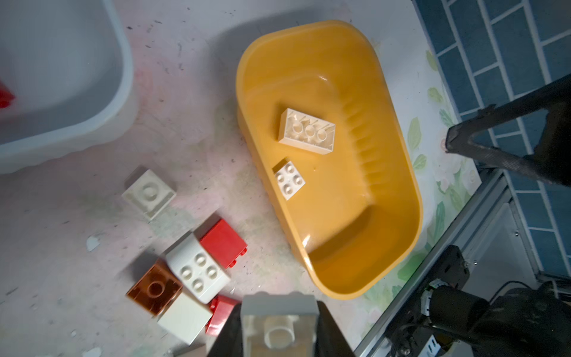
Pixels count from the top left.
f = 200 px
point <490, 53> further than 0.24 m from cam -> yep
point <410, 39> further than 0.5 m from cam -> nope
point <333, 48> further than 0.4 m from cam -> nope
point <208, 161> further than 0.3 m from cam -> nope
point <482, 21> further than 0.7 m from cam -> nope
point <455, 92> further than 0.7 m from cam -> nope
